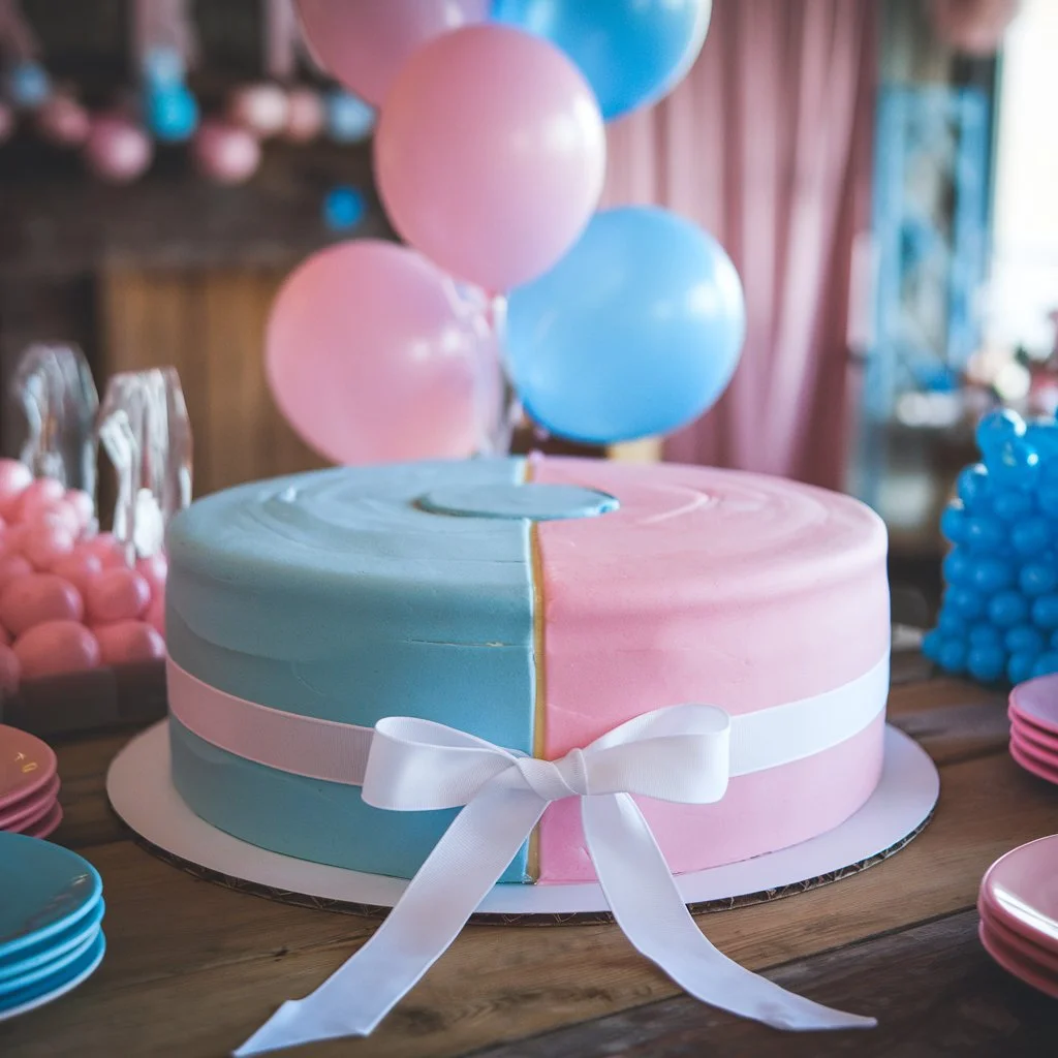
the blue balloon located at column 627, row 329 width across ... 26cm
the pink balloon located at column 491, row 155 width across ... 22cm
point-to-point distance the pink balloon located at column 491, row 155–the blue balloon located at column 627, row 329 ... 25cm
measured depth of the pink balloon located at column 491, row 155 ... 177cm
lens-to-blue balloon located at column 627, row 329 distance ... 192cm
